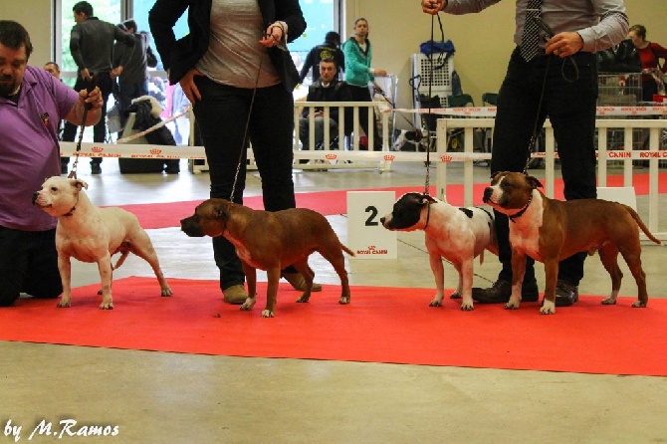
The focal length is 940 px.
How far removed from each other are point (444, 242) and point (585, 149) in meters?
0.71

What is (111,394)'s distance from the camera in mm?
2625

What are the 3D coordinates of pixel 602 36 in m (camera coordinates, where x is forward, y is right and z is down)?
(3.63, 1.04, -0.72)

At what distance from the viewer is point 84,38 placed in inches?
448

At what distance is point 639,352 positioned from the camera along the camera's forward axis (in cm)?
309

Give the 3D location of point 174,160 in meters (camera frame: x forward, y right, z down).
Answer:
(11.88, -2.01, -0.78)

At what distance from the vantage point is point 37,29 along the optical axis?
15.7m

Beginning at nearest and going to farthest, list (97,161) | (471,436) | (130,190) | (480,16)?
(471,436), (130,190), (97,161), (480,16)

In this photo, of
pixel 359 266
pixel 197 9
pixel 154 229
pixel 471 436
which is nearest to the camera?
pixel 471 436

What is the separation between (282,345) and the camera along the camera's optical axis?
10.5 ft

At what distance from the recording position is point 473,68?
16219 millimetres

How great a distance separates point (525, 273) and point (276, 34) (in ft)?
4.74

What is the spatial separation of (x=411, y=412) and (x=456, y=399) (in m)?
0.18

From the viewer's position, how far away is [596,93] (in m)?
3.84

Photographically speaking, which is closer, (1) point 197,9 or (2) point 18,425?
(2) point 18,425

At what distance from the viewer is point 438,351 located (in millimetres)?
3113

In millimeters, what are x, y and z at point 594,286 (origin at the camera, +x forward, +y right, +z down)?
(4531, 1262, 310)

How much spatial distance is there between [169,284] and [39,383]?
1.80 metres

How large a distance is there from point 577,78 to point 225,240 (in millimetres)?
1632

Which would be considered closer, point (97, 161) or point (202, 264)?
point (202, 264)

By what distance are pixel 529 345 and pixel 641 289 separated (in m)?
0.91

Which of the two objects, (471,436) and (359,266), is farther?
(359,266)

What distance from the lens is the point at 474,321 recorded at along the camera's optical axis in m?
3.62
